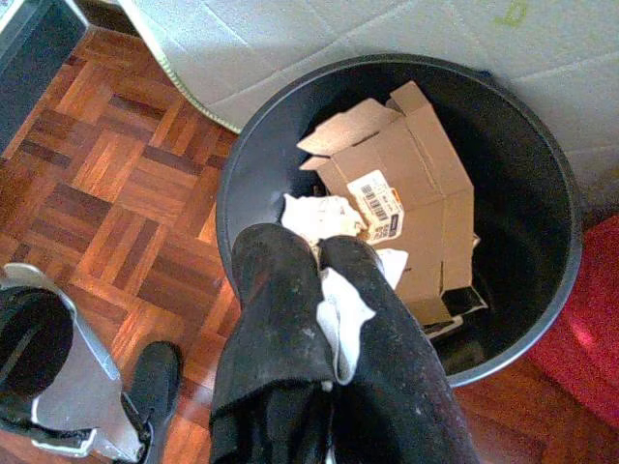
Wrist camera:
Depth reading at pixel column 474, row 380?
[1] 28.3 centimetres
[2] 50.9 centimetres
1
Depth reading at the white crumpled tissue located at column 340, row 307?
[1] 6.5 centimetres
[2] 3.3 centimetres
1
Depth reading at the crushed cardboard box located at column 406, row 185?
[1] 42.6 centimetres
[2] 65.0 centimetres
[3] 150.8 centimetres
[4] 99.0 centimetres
1
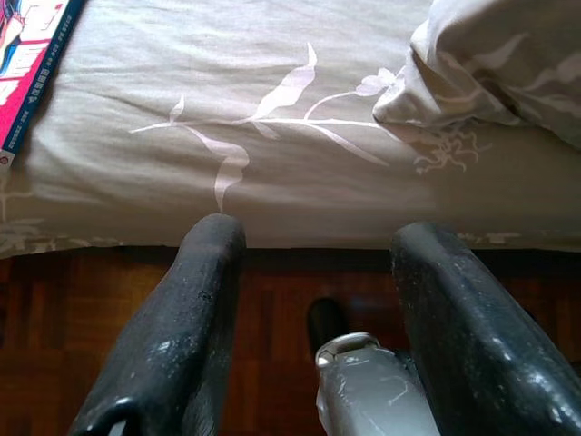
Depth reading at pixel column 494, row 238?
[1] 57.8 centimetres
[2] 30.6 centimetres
2
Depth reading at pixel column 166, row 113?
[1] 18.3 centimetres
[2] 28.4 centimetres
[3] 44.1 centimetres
2
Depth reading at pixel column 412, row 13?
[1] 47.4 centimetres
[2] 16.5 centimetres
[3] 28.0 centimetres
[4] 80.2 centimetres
3
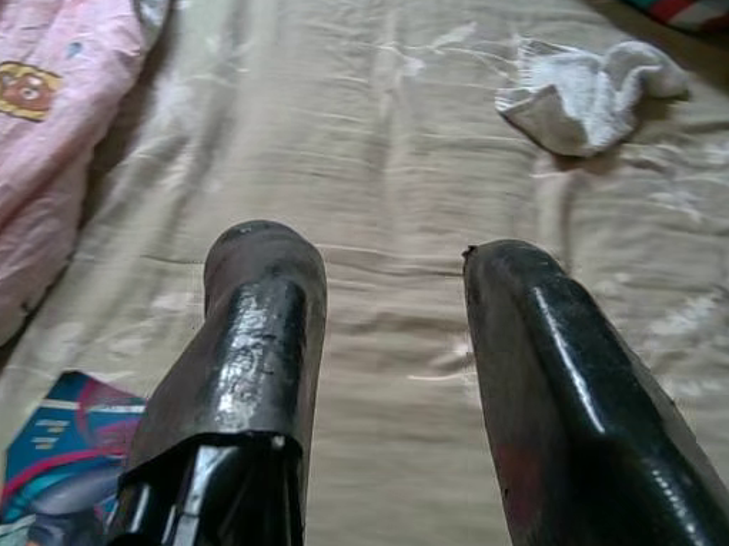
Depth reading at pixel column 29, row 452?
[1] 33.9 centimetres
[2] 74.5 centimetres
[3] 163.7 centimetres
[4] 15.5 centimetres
1
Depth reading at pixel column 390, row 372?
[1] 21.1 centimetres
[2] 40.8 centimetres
2
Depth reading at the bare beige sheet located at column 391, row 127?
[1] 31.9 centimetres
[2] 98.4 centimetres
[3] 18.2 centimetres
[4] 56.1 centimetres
4
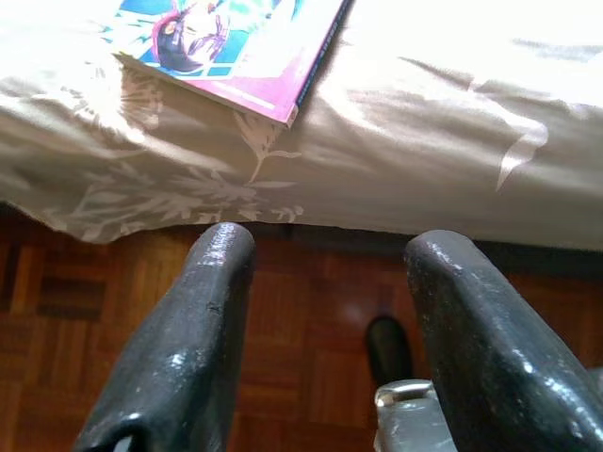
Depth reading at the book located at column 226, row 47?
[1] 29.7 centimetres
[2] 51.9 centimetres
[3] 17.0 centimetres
1
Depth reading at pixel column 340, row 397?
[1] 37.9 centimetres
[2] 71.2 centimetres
2
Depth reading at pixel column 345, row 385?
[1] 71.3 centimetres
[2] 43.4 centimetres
1
